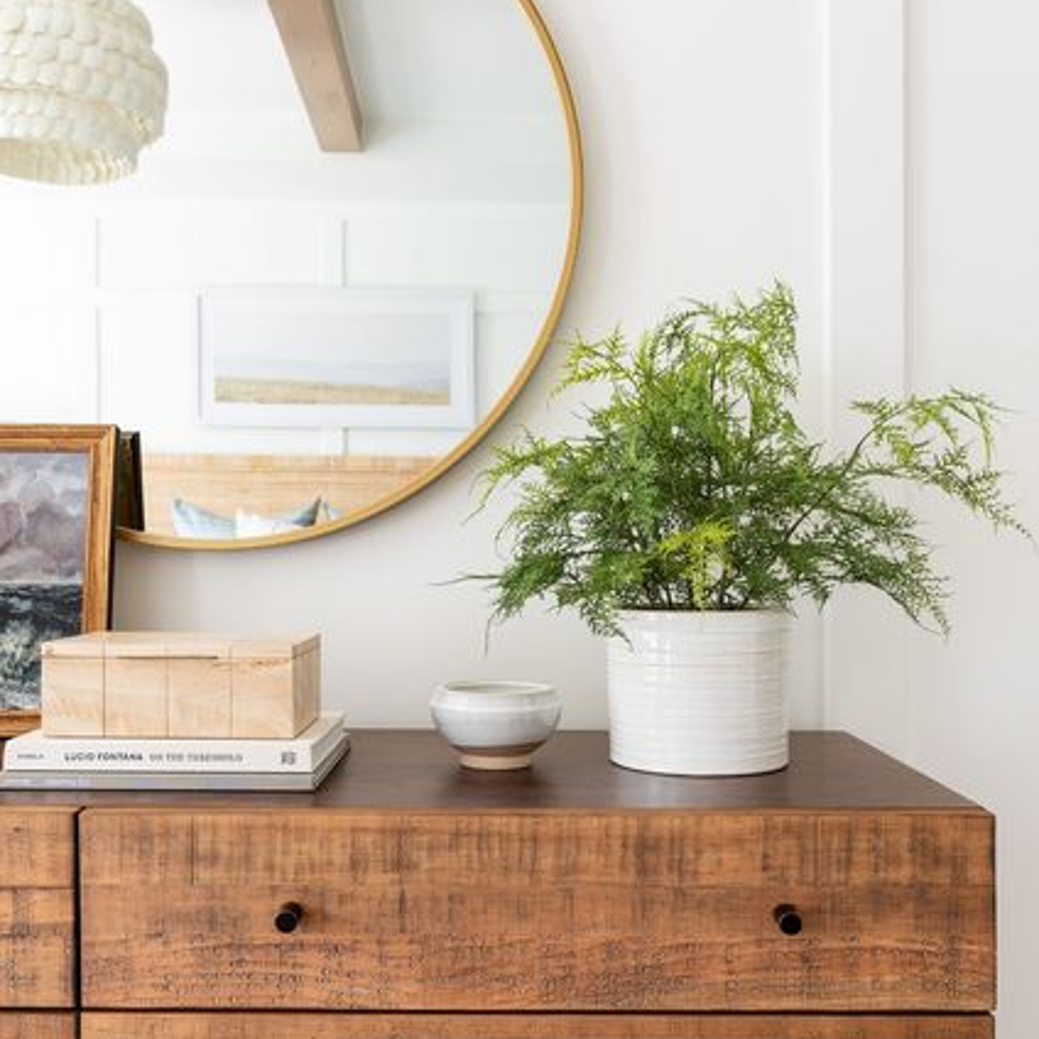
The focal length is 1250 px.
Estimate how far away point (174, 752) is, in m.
1.202
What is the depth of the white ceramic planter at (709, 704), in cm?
125.7
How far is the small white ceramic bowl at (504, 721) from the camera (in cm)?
129.7
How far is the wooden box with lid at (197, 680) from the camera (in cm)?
121.3
